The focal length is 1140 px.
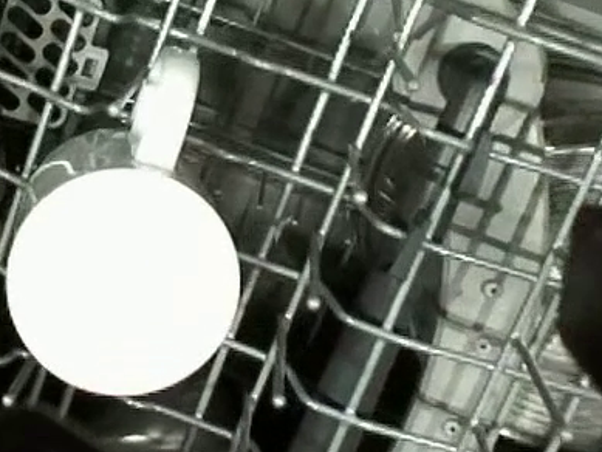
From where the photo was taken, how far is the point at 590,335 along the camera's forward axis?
0.168 meters

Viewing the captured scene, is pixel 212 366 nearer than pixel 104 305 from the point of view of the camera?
No

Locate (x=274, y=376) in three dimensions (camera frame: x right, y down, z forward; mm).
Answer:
(-13, 66, 511)

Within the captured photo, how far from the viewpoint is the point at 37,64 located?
1.598 ft

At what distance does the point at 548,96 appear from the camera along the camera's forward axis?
0.517m

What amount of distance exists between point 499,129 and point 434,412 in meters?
0.133

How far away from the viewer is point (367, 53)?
1.738 feet

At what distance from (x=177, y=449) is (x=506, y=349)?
6.06 inches

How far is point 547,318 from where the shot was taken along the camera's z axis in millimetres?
516

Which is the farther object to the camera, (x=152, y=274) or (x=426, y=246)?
(x=426, y=246)

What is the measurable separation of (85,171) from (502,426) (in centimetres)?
24.5

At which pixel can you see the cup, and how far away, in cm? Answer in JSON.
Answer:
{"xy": [121, 282], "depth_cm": 40.3}

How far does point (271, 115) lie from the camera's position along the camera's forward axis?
1.743 feet

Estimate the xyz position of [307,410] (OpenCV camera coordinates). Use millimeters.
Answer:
(1, 80, 509)

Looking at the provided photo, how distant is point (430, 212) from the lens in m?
0.473

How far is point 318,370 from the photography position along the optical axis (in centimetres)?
51.3

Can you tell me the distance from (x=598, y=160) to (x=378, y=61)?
103 mm
